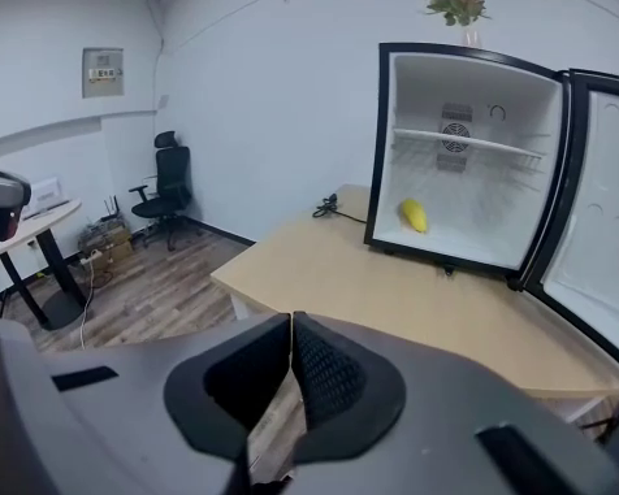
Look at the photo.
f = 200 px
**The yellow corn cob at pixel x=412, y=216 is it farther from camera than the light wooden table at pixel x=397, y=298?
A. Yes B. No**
A

